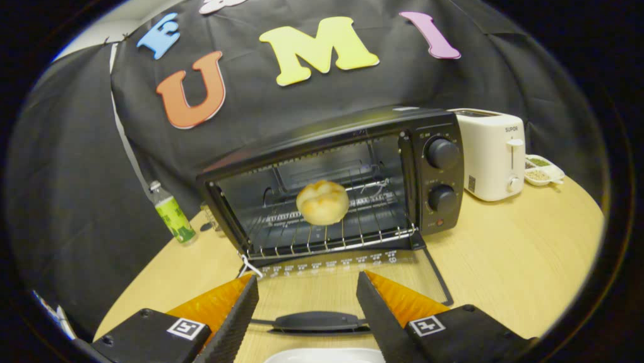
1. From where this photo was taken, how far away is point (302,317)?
157 mm
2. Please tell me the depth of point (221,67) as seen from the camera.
556 mm
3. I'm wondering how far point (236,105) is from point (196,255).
518 mm
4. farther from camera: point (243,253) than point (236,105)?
no
